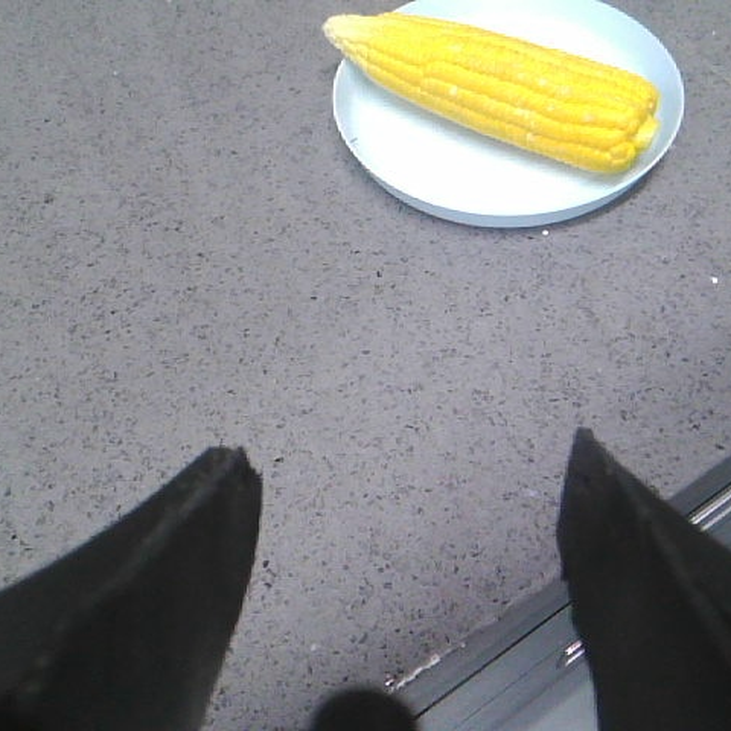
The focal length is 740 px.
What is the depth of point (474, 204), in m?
0.371
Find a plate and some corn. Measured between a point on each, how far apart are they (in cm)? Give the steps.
Plate: at (460, 175), depth ≈ 38.4 cm
Corn: at (576, 110), depth ≈ 35.2 cm
Gap across the image ≈ 5.7 cm
Depth gap = 38.4 - 35.2 = 3.2 cm
Straight-line distance = √(gap across the image² + depth gap²) = √(5.7² + 3.2²) = 6.5 cm
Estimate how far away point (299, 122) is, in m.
0.418
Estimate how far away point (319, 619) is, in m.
0.271
